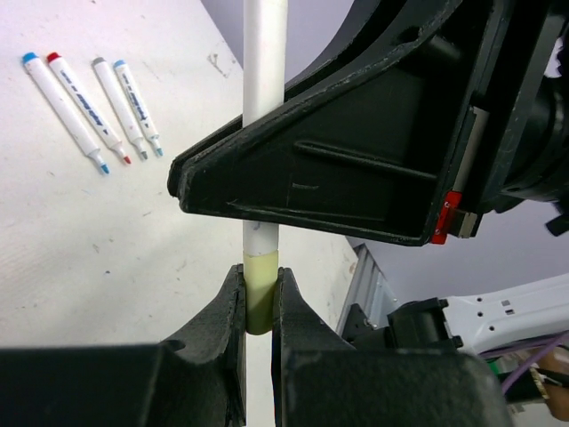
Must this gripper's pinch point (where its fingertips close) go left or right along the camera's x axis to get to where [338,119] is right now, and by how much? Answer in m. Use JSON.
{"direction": "right", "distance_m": 0.022}

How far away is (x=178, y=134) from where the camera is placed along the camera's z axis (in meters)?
0.405

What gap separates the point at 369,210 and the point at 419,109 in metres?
0.036

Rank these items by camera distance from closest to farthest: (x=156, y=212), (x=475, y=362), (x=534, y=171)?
(x=475, y=362) < (x=534, y=171) < (x=156, y=212)

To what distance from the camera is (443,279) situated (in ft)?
2.360

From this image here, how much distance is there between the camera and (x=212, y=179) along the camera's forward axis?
0.094 metres

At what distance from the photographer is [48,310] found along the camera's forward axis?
0.220m

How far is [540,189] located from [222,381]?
0.172 meters

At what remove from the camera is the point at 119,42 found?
388 millimetres

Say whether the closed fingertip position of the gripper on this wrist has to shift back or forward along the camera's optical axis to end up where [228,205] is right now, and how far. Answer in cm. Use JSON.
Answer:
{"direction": "back", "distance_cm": 5.0}

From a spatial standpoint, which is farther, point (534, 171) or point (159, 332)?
point (159, 332)

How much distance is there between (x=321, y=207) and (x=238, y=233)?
0.320 m

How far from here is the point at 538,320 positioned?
36.7cm

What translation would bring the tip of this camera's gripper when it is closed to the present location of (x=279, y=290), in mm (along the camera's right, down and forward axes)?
(5, 0, -35)

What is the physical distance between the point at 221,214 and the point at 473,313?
1.311 ft

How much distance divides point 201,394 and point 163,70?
1.516 ft

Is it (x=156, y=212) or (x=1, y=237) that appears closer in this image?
(x=1, y=237)

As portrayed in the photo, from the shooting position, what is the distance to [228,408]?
0.246 ft

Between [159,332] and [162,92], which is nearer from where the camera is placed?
[159,332]

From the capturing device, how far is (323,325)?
0.087 metres

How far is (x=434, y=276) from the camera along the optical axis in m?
0.722

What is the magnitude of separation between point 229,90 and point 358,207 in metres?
0.505

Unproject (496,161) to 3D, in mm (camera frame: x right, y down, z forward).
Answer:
(67, -18, 112)

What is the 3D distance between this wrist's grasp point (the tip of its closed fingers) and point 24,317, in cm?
16.9

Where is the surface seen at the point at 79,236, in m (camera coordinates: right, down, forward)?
(-0.158, 0.015, 0.258)

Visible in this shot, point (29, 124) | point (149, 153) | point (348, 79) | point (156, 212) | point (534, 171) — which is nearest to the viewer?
point (348, 79)

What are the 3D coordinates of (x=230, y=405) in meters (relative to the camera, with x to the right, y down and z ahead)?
(-0.013, 0.042, 0.076)
